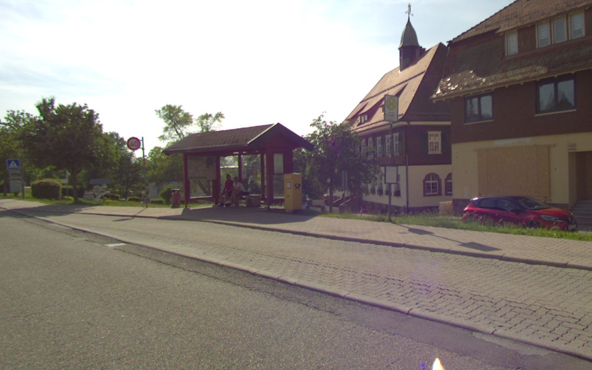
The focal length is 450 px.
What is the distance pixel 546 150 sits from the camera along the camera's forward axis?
2127 centimetres

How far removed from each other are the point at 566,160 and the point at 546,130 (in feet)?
5.84

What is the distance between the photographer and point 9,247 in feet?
35.1

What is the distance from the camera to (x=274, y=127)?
16.8 m

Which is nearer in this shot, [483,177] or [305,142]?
[305,142]

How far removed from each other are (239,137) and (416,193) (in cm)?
2434

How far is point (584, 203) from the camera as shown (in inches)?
801

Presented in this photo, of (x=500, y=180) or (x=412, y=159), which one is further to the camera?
(x=412, y=159)

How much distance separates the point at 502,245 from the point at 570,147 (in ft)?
51.6

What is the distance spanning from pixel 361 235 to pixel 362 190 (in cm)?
2632

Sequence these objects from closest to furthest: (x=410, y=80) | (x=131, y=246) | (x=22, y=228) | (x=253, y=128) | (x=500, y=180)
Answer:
(x=131, y=246) < (x=22, y=228) < (x=253, y=128) < (x=500, y=180) < (x=410, y=80)

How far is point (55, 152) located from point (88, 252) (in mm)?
20971

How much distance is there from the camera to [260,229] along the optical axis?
1226 cm

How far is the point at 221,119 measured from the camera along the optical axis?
79.0 metres

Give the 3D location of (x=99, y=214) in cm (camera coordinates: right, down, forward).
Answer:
(-814, 118, 1990)

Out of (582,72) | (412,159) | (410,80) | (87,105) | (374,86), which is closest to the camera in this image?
(582,72)

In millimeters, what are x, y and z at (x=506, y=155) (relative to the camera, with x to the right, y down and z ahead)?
(11380, -1536, 23292)

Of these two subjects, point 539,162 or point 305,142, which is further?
point 539,162

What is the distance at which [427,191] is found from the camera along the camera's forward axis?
3870 centimetres

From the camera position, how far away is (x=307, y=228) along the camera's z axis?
459 inches

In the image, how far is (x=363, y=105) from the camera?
2259 inches

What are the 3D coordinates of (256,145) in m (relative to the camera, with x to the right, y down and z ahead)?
(-1.37, -1.37, 16.25)

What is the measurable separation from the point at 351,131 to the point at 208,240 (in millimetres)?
26846
